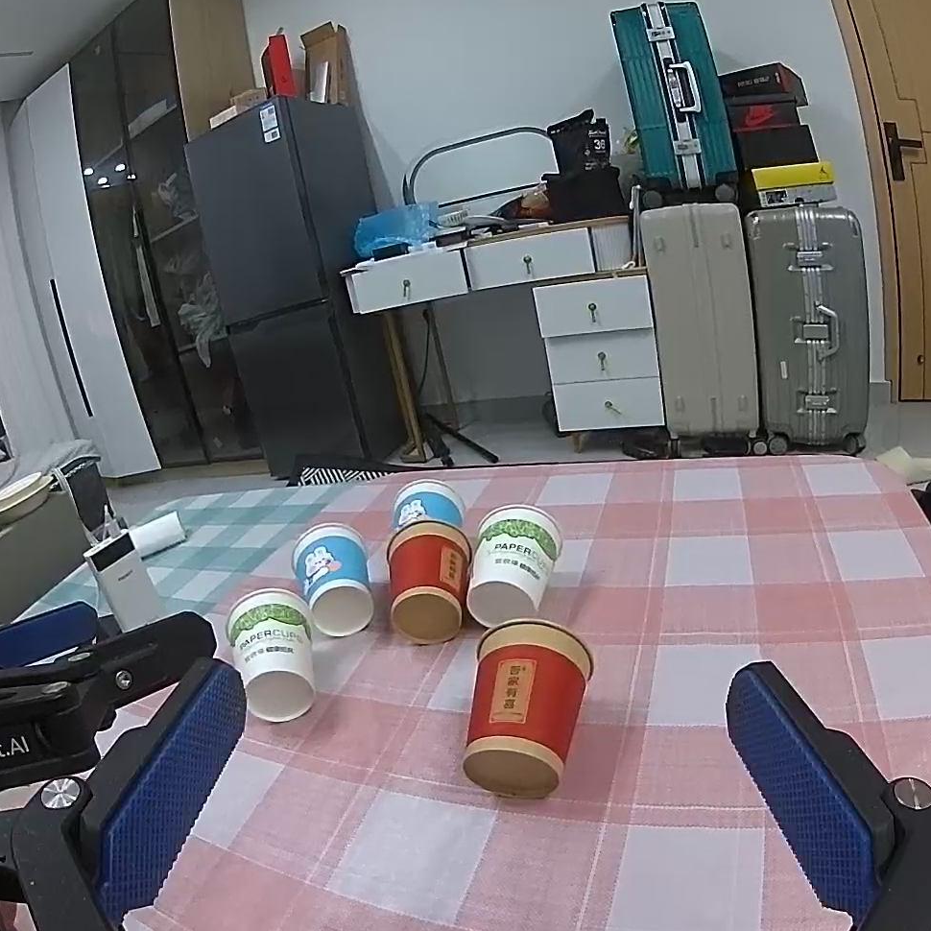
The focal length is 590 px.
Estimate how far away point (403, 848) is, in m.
0.283
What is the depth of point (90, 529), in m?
1.426
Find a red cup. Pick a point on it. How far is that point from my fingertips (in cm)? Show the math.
Where the fingertips would meet: pixel (488, 666), depth ≈ 12.9 cm
Red cup: pixel (536, 666), depth ≈ 31.3 cm
Ahead = object depth − fingertip depth = 31.3 − 12.9 = 18.4 cm
Right of the fingertips ≈ 2.7 cm
Down from the fingertips ≈ 5.2 cm
Straight-line distance = √(ahead² + right² + down²) = √(18.4² + 2.7² + 5.2²) = 19.3 cm
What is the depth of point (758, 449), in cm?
168.3
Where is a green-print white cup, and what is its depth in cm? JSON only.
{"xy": [269, 623], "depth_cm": 40.6}
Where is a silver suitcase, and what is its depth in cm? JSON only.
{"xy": [807, 250], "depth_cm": 136.9}
